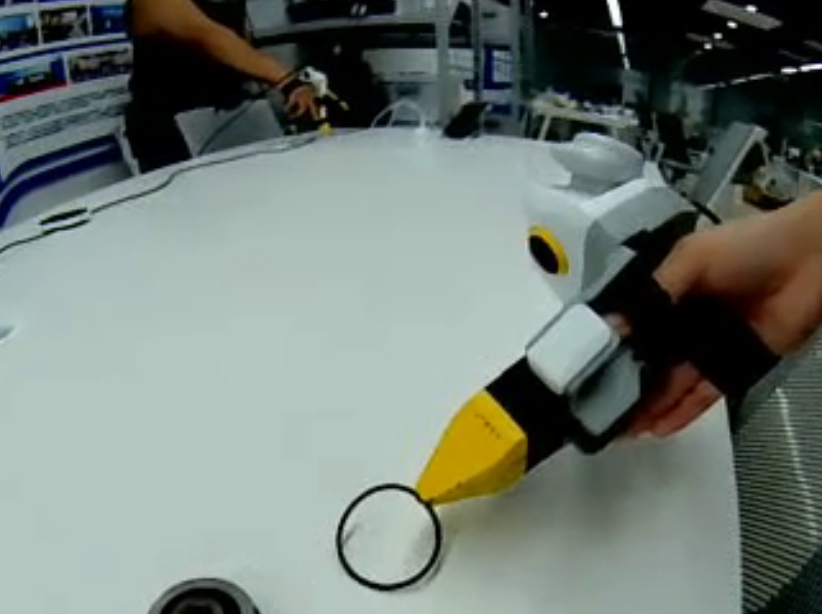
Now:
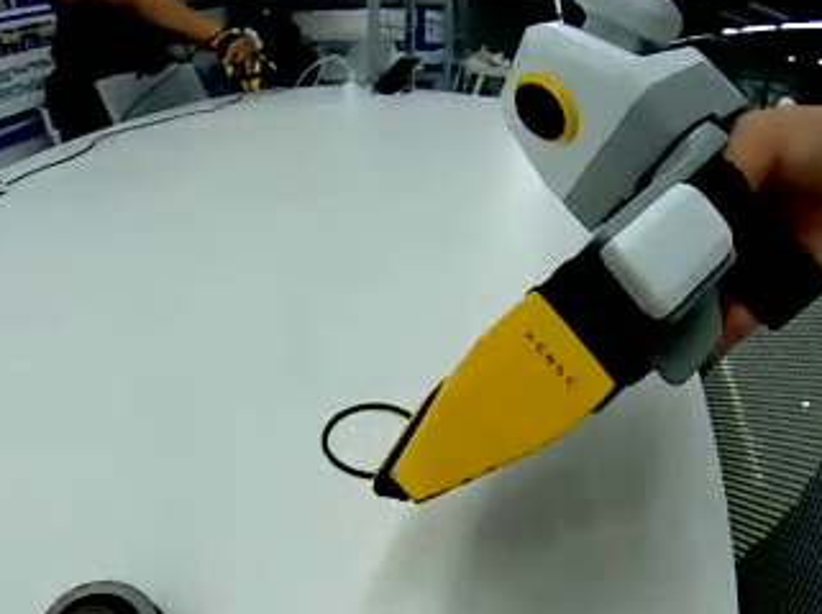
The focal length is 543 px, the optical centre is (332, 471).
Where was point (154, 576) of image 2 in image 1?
[245, 575]
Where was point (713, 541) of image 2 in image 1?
[724, 571]
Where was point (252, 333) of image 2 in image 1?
[334, 373]
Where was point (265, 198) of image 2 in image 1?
[343, 244]
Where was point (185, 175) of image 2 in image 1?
[266, 216]
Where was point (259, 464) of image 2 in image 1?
[341, 487]
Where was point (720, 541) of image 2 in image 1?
[730, 572]
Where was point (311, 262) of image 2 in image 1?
[386, 309]
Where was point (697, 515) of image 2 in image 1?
[718, 547]
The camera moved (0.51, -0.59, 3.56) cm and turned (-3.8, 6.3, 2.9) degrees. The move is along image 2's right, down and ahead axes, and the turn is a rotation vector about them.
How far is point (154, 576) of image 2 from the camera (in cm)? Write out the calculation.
In image 1: (245, 575)
Lens distortion: too large to triangulate
Depth ~ 17.7 cm
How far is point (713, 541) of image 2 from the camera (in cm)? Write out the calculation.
In image 1: (724, 571)
Lens distortion: too large to triangulate
Depth ~ 17.6 cm
